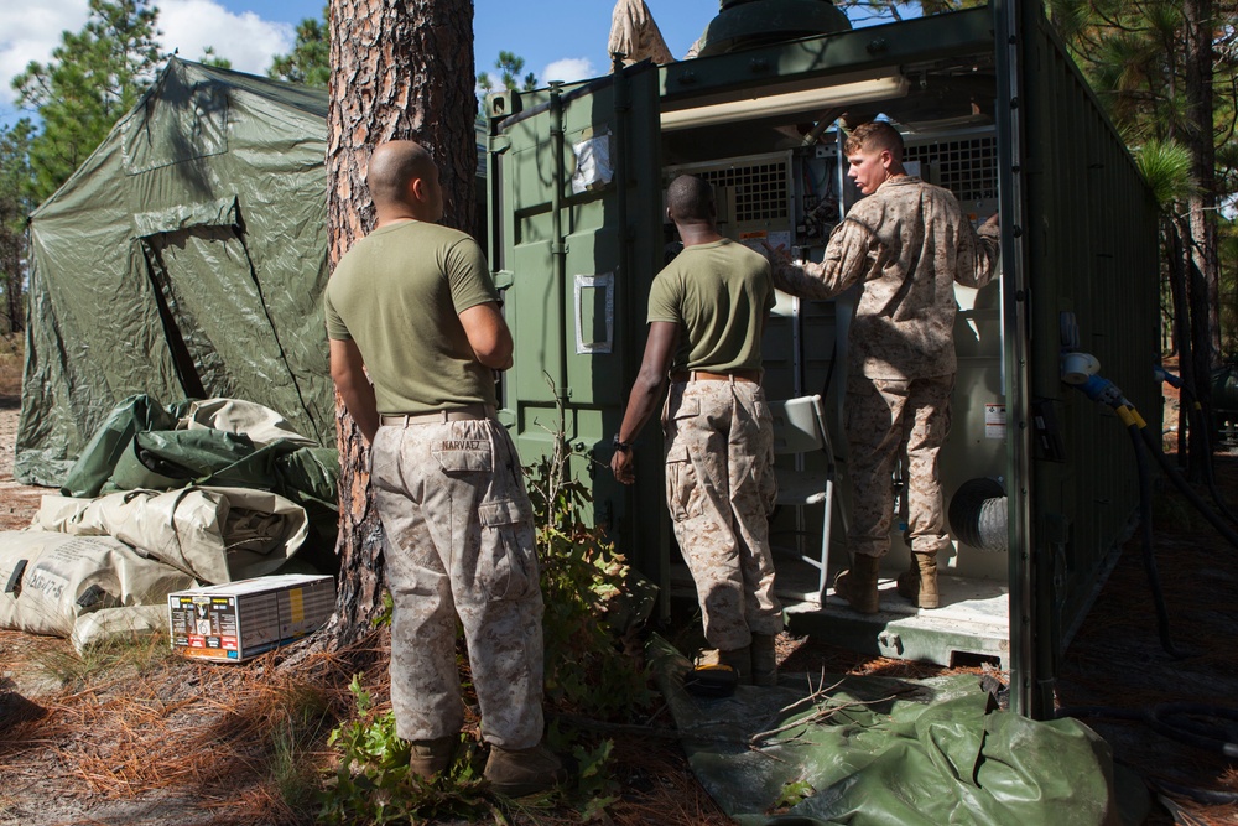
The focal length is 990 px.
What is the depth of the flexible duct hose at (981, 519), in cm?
409.4
